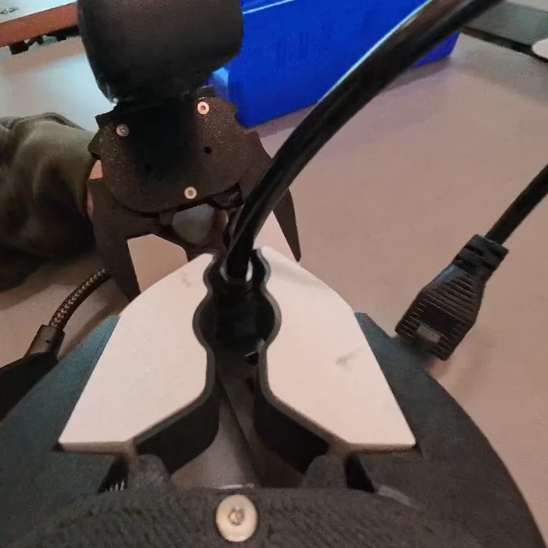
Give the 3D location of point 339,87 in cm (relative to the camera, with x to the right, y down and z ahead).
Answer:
(1.4, -4.1, 7.9)

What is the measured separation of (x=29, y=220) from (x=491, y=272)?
11.11 inches

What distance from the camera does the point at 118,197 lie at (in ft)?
0.518

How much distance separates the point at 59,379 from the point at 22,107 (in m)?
0.539

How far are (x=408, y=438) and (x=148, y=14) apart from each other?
114 millimetres

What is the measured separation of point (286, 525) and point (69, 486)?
35 millimetres

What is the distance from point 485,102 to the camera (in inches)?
14.44

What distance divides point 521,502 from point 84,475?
71 mm

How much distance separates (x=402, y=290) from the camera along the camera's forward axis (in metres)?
0.233

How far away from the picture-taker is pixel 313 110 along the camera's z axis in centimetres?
8.3

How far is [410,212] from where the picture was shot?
0.277 m

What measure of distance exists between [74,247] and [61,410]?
0.229 meters

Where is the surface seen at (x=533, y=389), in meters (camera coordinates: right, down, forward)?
(0.129, 0.059, 0.192)

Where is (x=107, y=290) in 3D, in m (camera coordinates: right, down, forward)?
(-0.122, 0.012, 0.241)

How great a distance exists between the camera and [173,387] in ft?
0.236

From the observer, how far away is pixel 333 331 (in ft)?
0.298

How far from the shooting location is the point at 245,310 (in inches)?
5.80

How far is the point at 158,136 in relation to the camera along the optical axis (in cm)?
16.3
